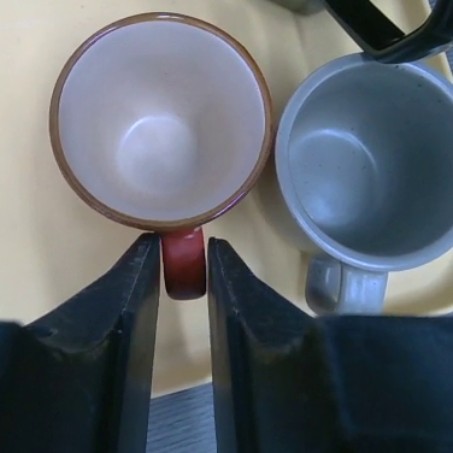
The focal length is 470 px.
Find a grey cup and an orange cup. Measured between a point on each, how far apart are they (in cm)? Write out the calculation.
Grey cup: pixel (382, 151), depth ≈ 18.0 cm
Orange cup: pixel (162, 129), depth ≈ 14.6 cm
Gap in the image plane ≈ 8.2 cm
Depth gap = 18.0 − 14.6 = 3.4 cm
Total distance = √(gap in the image plane² + depth gap²) = √(8.2² + 3.4²) = 8.9 cm
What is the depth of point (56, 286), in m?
0.179
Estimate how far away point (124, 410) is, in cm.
6.2
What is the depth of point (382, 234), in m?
0.165
